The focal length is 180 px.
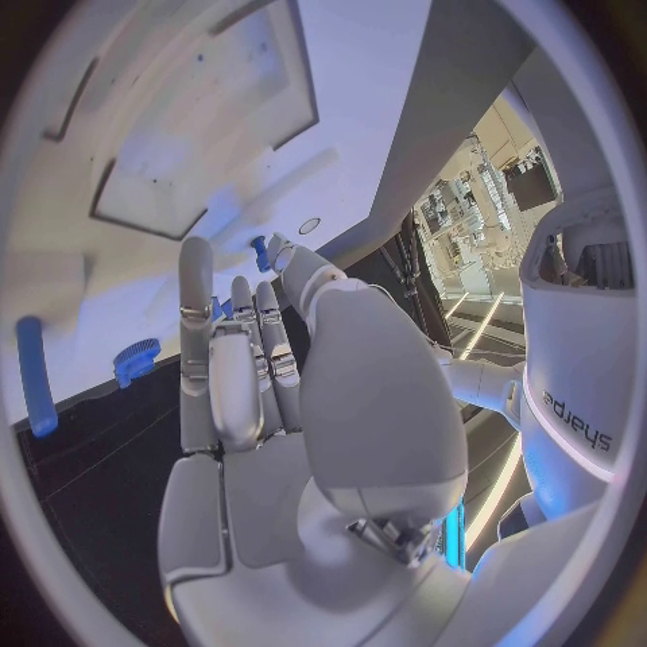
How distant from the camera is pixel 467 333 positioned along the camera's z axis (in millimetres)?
3023

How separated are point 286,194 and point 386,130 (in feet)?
0.245

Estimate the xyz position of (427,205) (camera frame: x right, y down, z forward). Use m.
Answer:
(1.973, -1.679, 2.647)

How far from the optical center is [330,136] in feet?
0.249

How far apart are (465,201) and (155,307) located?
326.4 cm

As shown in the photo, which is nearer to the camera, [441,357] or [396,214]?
[396,214]

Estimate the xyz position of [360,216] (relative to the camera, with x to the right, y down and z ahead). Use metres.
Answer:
(0.056, -0.111, 0.218)

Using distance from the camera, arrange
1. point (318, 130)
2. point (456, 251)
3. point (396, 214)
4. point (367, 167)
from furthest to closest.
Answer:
point (456, 251) → point (396, 214) → point (367, 167) → point (318, 130)

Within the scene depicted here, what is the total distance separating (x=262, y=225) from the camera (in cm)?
11.6

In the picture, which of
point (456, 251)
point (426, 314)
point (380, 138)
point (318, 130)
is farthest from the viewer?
point (456, 251)

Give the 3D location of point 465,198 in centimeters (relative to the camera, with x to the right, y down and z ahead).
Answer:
(217.5, -145.9, 190.9)

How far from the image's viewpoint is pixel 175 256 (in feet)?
0.289

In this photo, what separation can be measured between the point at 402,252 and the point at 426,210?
2919 millimetres

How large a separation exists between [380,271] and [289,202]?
2.061 ft

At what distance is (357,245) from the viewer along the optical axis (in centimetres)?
38.8

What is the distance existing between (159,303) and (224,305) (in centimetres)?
8.4

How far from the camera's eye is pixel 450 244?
8.062 ft

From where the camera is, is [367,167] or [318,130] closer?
[318,130]

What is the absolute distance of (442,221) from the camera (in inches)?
99.48

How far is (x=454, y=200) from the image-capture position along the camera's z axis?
208.2 centimetres

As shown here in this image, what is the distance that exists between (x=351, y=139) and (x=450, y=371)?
0.493 meters

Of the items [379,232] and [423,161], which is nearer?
[423,161]

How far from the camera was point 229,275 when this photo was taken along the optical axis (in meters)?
0.152
